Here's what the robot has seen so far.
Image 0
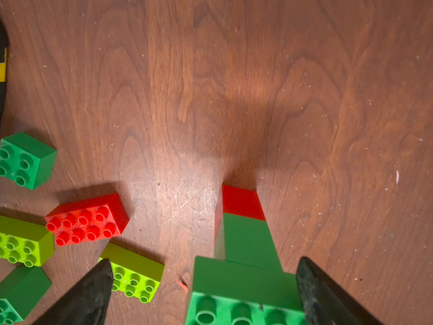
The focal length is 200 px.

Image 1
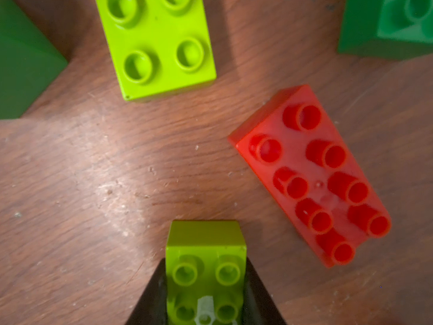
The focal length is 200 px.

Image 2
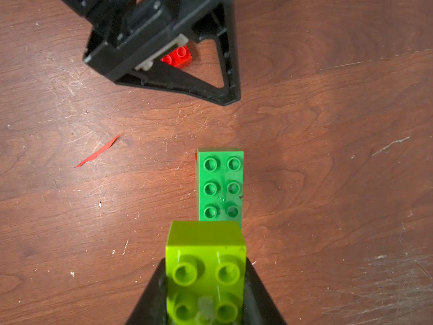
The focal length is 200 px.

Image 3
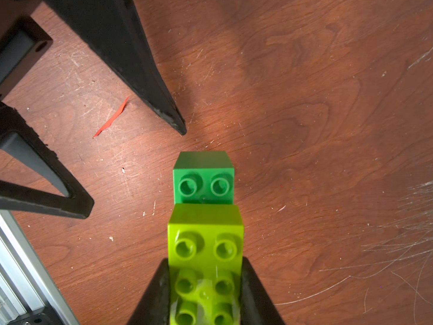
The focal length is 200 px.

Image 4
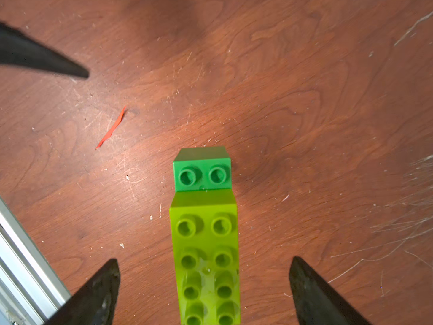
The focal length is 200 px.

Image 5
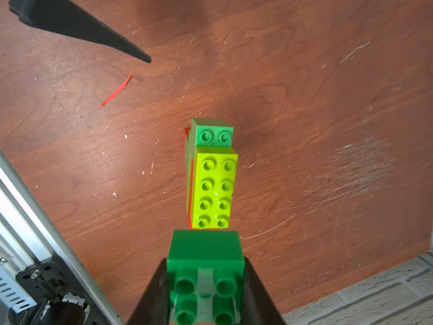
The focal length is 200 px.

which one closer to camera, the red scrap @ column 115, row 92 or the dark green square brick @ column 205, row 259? the dark green square brick
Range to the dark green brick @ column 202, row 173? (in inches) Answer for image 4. 4.4 inches
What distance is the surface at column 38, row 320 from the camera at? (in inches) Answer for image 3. 11.4 inches
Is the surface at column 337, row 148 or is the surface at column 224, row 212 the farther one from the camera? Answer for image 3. the surface at column 337, row 148
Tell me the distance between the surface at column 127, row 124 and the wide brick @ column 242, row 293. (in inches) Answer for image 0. 5.4 inches
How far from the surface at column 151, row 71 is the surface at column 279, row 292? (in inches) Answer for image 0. 5.9 inches
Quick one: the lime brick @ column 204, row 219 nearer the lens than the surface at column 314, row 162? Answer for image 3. yes
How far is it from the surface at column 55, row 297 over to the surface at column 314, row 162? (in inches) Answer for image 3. 15.7 inches
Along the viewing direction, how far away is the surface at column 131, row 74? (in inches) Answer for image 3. 2.9 inches
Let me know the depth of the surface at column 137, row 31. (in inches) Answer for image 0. 5.3 inches
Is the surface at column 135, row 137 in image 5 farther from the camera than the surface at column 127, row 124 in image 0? yes
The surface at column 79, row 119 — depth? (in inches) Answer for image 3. 8.5 inches
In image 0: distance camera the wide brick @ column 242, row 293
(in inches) 3.6 inches
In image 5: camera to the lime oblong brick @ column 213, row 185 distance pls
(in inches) 6.3 inches
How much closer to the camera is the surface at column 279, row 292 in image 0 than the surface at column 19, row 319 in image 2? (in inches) 5.8 inches
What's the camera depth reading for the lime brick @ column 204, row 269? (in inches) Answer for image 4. 4.0 inches
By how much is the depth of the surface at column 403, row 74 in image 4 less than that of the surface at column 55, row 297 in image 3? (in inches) 1.8 inches
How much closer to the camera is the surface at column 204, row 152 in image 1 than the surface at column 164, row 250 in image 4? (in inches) 7.4 inches
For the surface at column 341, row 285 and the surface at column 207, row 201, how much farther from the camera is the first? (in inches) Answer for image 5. 14.8 inches
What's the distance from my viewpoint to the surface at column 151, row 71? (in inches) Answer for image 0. 5.7 inches
